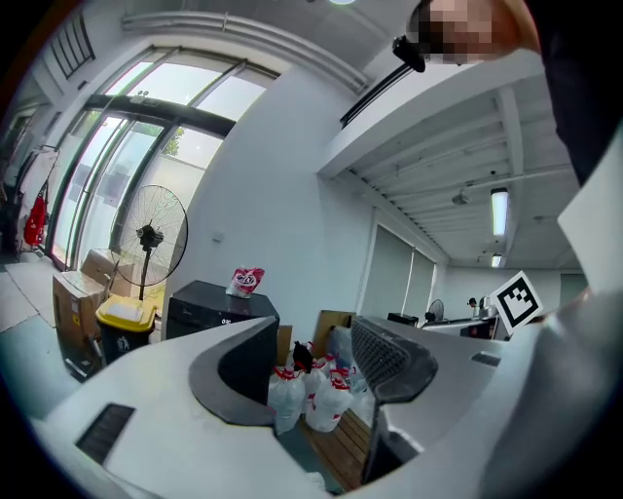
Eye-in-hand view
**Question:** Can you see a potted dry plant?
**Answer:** no

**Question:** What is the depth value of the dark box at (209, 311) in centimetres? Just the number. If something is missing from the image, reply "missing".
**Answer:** 59

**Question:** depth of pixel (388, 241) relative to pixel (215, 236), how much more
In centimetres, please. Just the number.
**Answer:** 146

